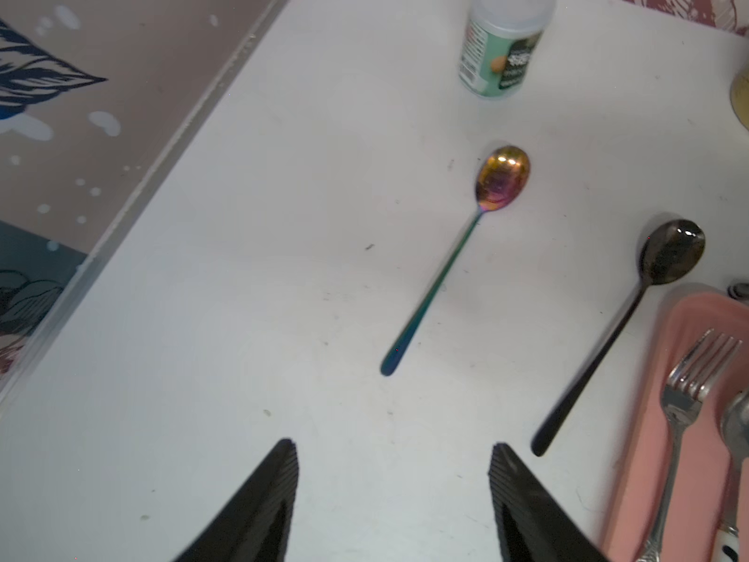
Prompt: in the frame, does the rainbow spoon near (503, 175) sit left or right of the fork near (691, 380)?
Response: Left.

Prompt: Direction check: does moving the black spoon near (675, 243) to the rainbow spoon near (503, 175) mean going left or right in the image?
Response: Left.

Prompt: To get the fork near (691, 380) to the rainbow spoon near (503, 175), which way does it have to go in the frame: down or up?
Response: Up.

